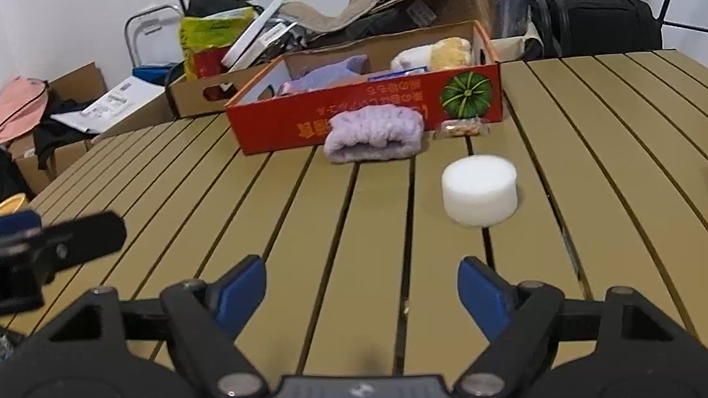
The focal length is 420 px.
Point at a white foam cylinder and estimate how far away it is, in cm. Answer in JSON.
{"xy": [480, 190], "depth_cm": 29.9}
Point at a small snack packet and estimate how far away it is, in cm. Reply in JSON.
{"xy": [460, 129], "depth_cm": 43.8}
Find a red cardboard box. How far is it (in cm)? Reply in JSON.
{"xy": [283, 123], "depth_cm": 49.1}
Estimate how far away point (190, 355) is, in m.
0.06
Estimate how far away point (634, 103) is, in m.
0.42
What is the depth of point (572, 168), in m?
0.34
